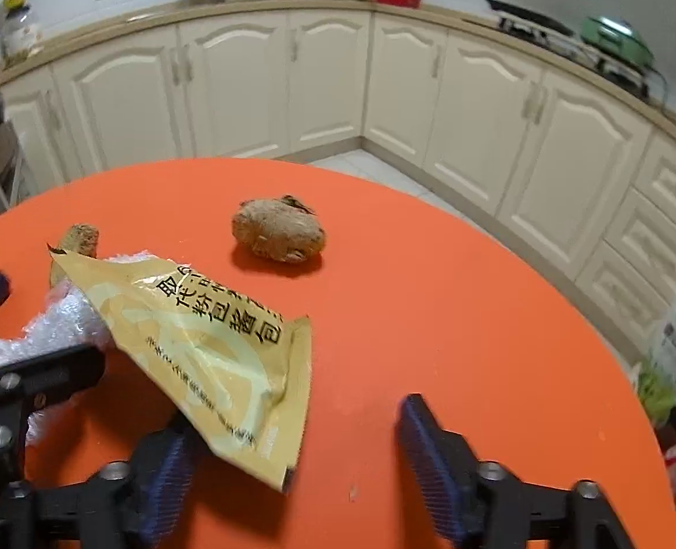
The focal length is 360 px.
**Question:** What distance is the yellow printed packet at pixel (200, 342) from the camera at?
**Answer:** 0.094 m.

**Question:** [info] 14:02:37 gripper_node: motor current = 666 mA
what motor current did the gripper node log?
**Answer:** it logged a motor current of 666 mA.

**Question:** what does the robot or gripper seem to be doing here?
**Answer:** it seems to be picking up or moving a small packet at the table.

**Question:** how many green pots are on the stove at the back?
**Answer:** there's one green pot on the stove.

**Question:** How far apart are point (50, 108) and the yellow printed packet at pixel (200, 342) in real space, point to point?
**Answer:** 1.207 m.

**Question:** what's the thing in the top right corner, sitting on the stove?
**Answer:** a green pot with a lid

